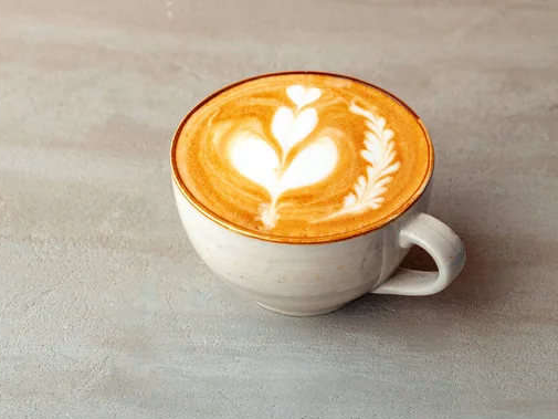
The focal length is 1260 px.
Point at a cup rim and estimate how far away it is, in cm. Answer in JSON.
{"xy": [301, 239], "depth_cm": 49.6}
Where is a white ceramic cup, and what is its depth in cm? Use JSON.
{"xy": [325, 260], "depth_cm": 50.2}
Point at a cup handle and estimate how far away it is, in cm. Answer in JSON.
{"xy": [435, 249], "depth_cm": 50.7}
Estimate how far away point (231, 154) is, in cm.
53.9
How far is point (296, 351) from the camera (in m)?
0.55
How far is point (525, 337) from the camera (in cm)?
54.9
